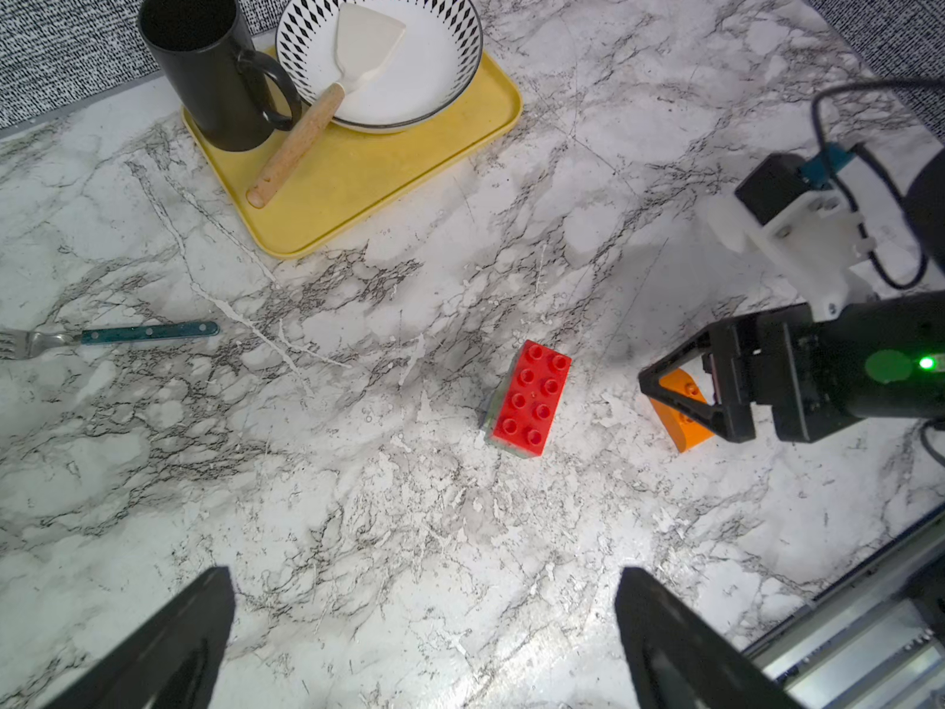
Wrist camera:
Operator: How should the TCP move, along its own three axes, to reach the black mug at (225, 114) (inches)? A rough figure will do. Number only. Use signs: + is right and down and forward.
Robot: (-7, -4, 14)
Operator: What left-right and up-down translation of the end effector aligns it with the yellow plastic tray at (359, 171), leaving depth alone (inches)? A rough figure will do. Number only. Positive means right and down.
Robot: (-2, -3)
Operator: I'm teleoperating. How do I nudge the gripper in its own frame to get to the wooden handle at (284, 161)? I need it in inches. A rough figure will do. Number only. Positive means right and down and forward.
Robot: (-4, -3, 10)
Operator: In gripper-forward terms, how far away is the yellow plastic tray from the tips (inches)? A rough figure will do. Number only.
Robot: 14
